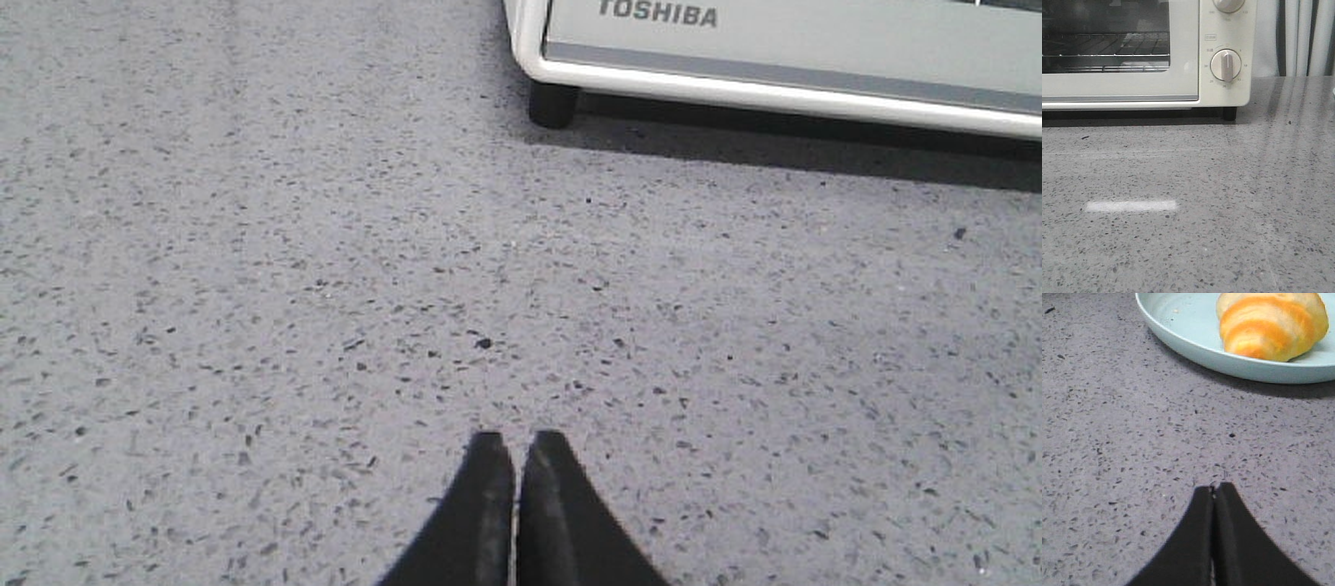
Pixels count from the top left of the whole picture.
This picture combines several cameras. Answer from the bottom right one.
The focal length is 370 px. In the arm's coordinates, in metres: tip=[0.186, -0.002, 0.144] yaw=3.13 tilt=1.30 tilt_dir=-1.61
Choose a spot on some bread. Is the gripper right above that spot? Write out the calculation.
Bread: at (1273, 315)
Spot straight below the gripper: (1210, 581)
Error right in the image ≈ 0.040 m
Error up in the image ≈ 0.160 m
Image right, in the arm's axes = (cos(yaw), sin(yaw)) = (cos(3.13), sin(3.13)) = (-1.000, 0.012)
Image up, in the arm's axes = (-sin(yaw), cos(yaw)) = (-0.012, -1.000)
Move = error right * image right + error up * image up = 0.040 * (-1.000, 0.012) + 0.160 * (-0.012, -1.000) = (-0.042, -0.160) m
New position = tip + move = (0.186, -0.002) + (-0.042, -0.160) = (0.144, -0.162) m
Length of the move = sqrt((-0.042)^2 + (-0.160)^2) = 0.165 m
Lined up (within 0.02 m)? 0.165 >= 0.02, so no
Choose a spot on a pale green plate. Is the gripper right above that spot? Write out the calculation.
Pale green plate: at (1192, 320)
Spot straight below the gripper: (1210, 581)
Error right in the image ≈ -0.015 m
Error up in the image ≈ 0.221 m
Image right, in the arm's axes = (cos(yaw), sin(yaw)) = (cos(3.13), sin(3.13)) = (-1.000, 0.012)
Image up, in the arm's axes = (-sin(yaw), cos(yaw)) = (-0.012, -1.000)
Move = error right * image right + error up * image up = -0.015 * (-1.000, 0.012) + 0.221 * (-0.012, -1.000) = (0.012, -0.221) m
New position = tip + move = (0.186, -0.002) + (0.012, -0.221) = (0.198, -0.223) m
Length of the move = sqrt(0.012^2 + (-0.221)^2) = 0.221 m
Lined up (within 0.02 m)? 0.221 >= 0.02, so no
